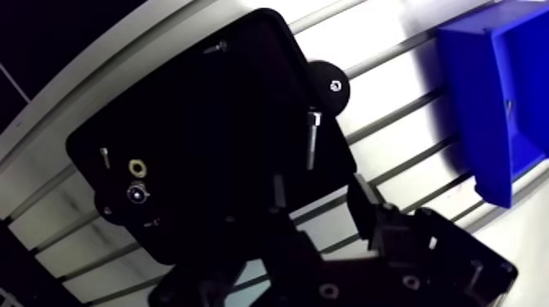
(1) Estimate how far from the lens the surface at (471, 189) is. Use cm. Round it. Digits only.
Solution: 28
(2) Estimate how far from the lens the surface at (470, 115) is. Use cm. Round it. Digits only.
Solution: 21
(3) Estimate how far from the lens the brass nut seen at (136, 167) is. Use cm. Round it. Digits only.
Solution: 25
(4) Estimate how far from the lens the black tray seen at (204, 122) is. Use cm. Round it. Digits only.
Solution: 23
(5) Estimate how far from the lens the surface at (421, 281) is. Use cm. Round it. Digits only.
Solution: 8
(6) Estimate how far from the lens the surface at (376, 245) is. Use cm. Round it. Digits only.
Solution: 13
